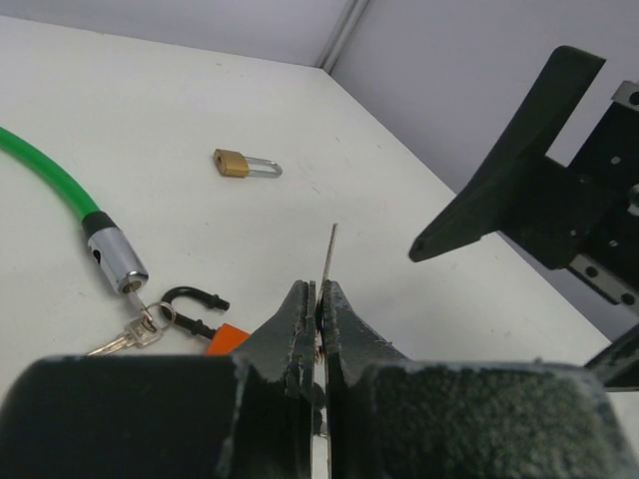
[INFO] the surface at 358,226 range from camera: 43 cm
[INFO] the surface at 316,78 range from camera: 68 cm
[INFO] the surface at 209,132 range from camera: 41 cm
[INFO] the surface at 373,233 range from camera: 43 cm
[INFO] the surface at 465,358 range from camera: 36 cm
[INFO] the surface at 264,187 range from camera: 39 cm
